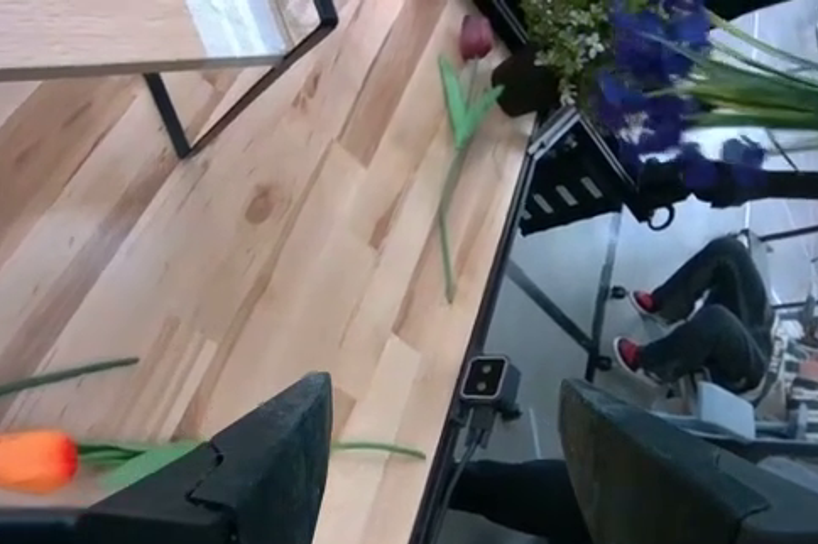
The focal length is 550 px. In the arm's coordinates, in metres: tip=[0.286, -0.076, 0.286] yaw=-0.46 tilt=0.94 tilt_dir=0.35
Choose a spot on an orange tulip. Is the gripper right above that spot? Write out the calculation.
Orange tulip: pixel (29, 462)
Going straight down, the gripper lands at: (77, 442)
Error right in the picture: about -0.027 m
Error up in the picture: about -0.011 m
Picture right, in the arm's axes = (cos(yaw), sin(yaw)) = (cos(-0.46), sin(-0.46)) = (0.896, -0.444)
Picture up, in the arm's axes = (-sin(yaw), cos(yaw)) = (0.444, 0.896)
Move = error right * picture right + error up * picture up = -0.027 * (0.896, -0.444) + (-0.011) * (0.444, 0.896) = (-0.029, 0.002) m
Target = tip + move = (0.286, -0.076) + (-0.029, 0.002) = (0.257, -0.074) m
Distance to move = sqrt((-0.029)^2 + 0.002^2) = 0.029 m
Lined up (within 0.02 m)? 0.029 >= 0.02, so no
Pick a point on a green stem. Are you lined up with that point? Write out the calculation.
Green stem: pixel (392, 448)
Going straight down, the gripper lands at: (77, 442)
Error right in the picture: about 0.245 m
Error up in the picture: about 0.001 m
Picture right, in the arm's axes = (cos(yaw), sin(yaw)) = (cos(-0.46), sin(-0.46)) = (0.896, -0.444)
Picture up, in the arm's axes = (-sin(yaw), cos(yaw)) = (0.444, 0.896)
Move = error right * picture right + error up * picture up = 0.245 * (0.896, -0.444) + 0.001 * (0.444, 0.896) = (0.220, -0.108) m
Target = tip + move = (0.286, -0.076) + (0.220, -0.108) = (0.506, -0.184) m
Distance to move = sqrt(0.220^2 + (-0.108)^2) = 0.245 m
Lined up (within 0.02 m)? 0.245 >= 0.02, so no
